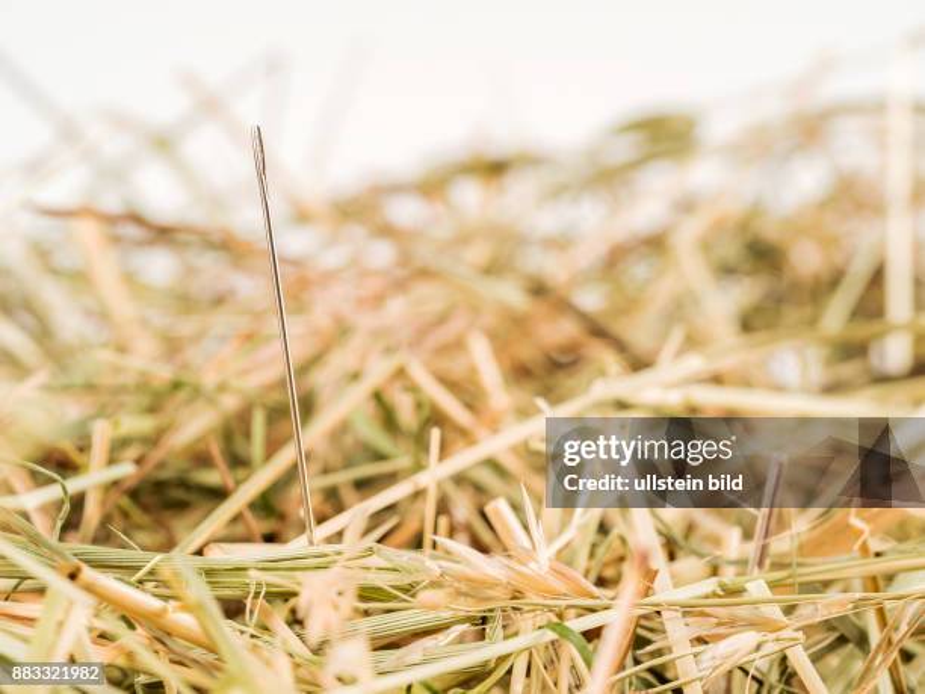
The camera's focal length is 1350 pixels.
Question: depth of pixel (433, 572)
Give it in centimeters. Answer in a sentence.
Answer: The z-distance from the camera to pixel (433, 572) is 11.5 centimeters.

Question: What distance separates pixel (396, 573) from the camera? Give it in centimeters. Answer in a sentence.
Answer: Pixel (396, 573) lies at roughly 11.8 centimeters from the camera.

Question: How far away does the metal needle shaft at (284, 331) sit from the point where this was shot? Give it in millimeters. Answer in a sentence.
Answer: From where the picture was taken, the metal needle shaft at (284, 331) is about 122 millimeters away.

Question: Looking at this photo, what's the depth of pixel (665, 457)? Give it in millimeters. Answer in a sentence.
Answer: From the viewpoint of this photo, pixel (665, 457) is 140 millimeters away.

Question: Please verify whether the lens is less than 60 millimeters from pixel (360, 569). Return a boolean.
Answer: False

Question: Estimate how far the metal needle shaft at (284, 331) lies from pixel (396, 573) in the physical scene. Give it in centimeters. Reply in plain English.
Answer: Straight-line distance, pixel (396, 573) to the metal needle shaft at (284, 331): 2.4 centimeters.

